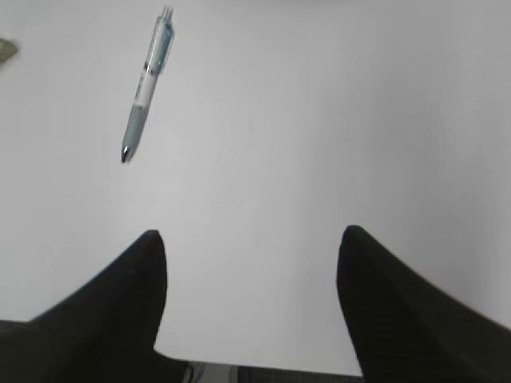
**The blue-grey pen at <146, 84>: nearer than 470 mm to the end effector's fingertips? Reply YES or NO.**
YES.

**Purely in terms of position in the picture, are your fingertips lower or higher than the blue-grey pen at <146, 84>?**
Lower.

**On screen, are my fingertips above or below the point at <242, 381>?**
Above.

